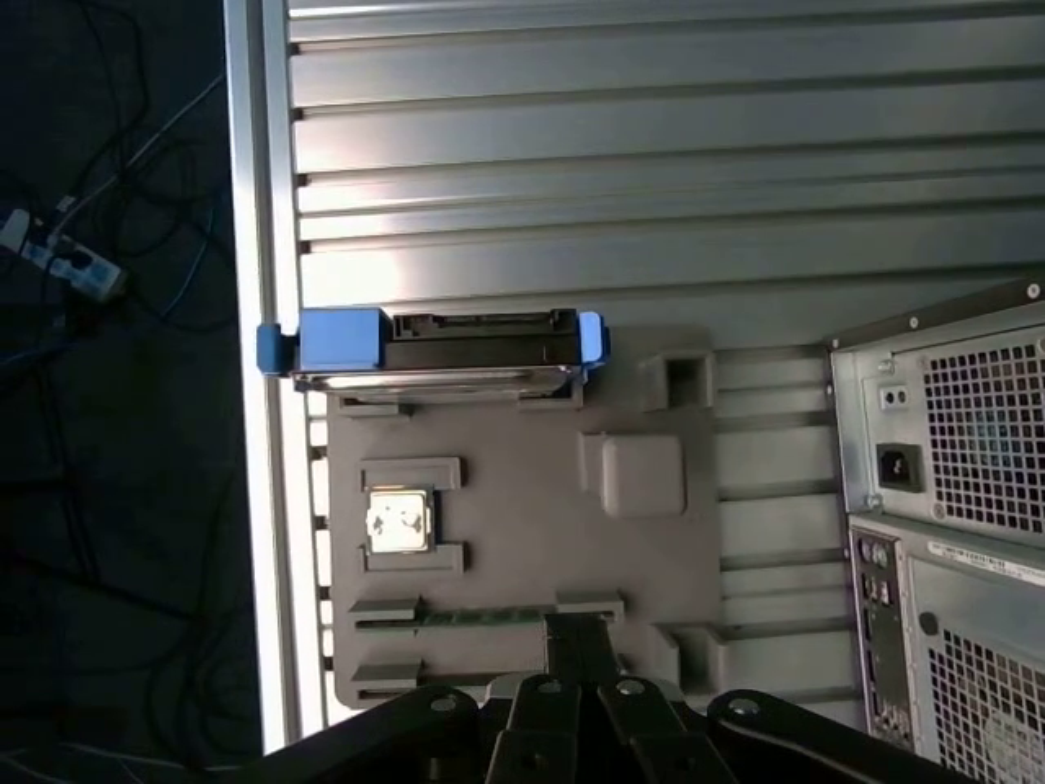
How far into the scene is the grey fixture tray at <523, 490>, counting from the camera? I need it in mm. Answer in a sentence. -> Looking through the camera, the grey fixture tray at <523, 490> is about 362 millimetres away.
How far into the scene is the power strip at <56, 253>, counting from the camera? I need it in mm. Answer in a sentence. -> Looking through the camera, the power strip at <56, 253> is about 1141 millimetres away.
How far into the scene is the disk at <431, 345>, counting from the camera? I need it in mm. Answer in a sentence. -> Looking through the camera, the disk at <431, 345> is about 217 millimetres away.
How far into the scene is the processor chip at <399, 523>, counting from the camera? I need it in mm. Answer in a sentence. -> Looking through the camera, the processor chip at <399, 523> is about 348 millimetres away.
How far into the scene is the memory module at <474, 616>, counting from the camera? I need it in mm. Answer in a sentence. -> Looking through the camera, the memory module at <474, 616> is about 351 millimetres away.
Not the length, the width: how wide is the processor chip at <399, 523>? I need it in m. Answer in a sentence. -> The real-world width of the processor chip at <399, 523> is close to 0.035 metres.
